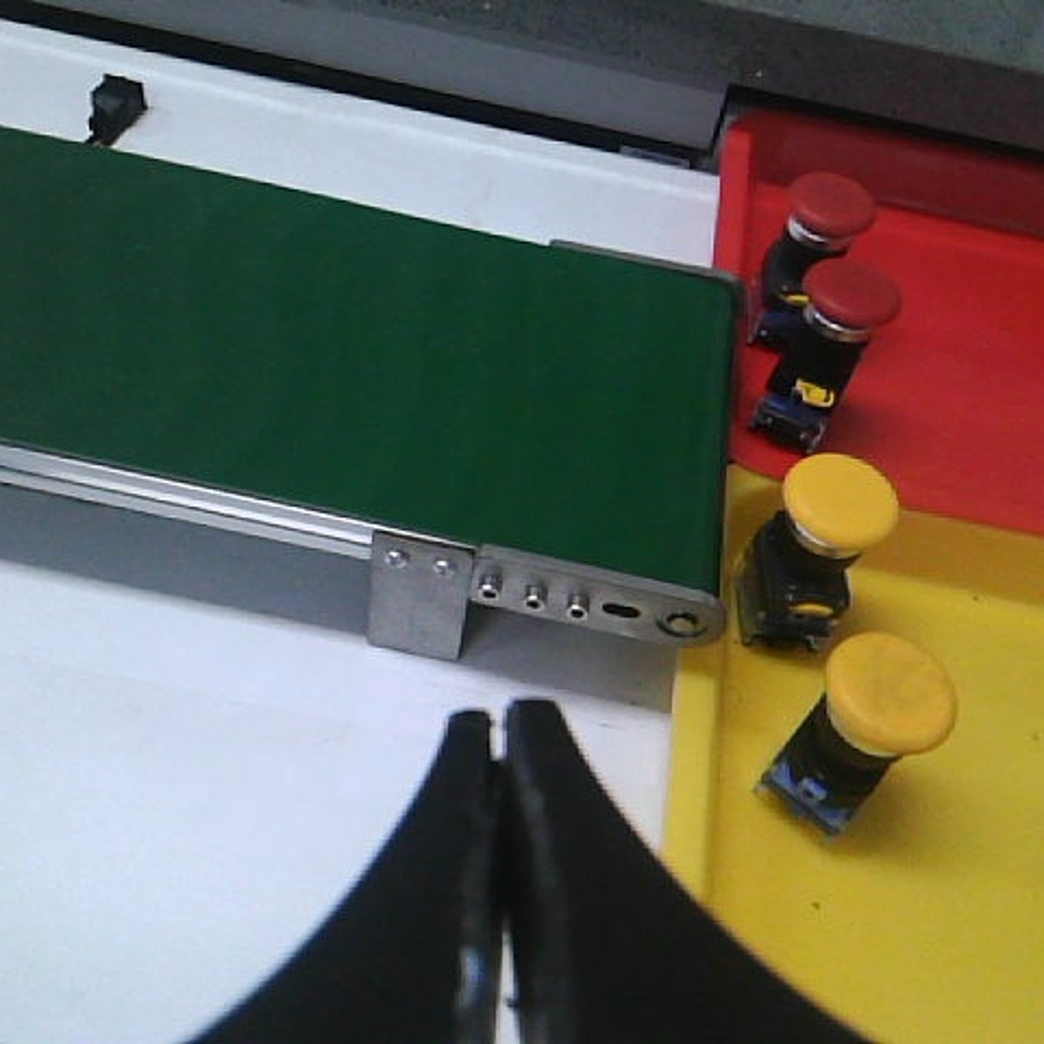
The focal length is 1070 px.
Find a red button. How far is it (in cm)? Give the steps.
Position in the image: (834, 207)
Edge pixels: (792, 205), (873, 205)
Span in the image = 873 - 792 = 81 px
Physical span ≈ 3.4 cm
Depth = focal length · physical span / span in the image = 1070 · 3.4 / 81 = 44.9 cm
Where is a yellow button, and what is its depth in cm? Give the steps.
Position in the image: (890, 697)
Edge pixels: (827, 693), (953, 693)
Span in the image = 953 - 827 = 126 px
Physical span ≈ 3.6 cm
Depth = focal length · physical span / span in the image = 1070 · 3.6 / 126 = 30.6 cm
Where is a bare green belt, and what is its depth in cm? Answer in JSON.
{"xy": [46, 314], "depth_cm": 36.9}
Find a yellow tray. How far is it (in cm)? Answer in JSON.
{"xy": [1008, 897], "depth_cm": 34.9}
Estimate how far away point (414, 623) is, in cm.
36.6
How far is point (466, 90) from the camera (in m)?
0.582
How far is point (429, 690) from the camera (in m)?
0.377
